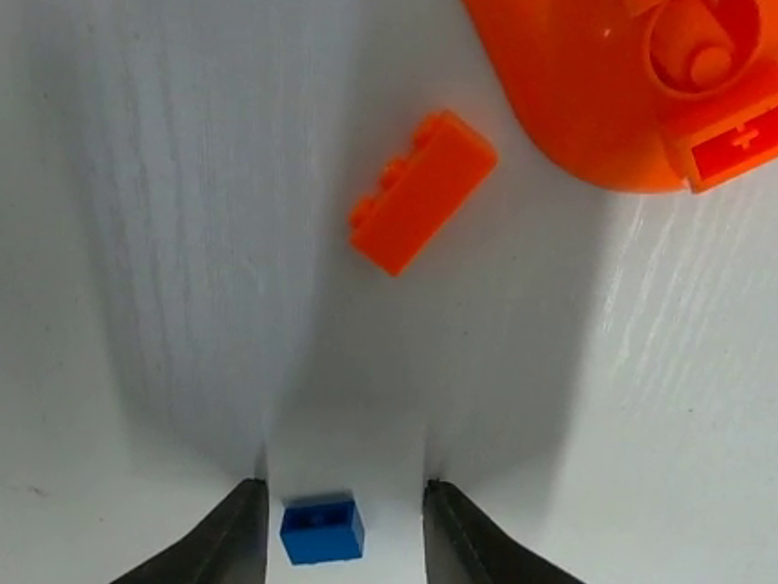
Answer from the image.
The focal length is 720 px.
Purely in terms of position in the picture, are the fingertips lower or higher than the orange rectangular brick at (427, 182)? In the picture, the fingertips appear lower than the orange rectangular brick at (427, 182).
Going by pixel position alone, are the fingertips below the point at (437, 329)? Yes.
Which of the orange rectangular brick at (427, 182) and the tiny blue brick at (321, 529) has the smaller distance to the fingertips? It's the tiny blue brick.
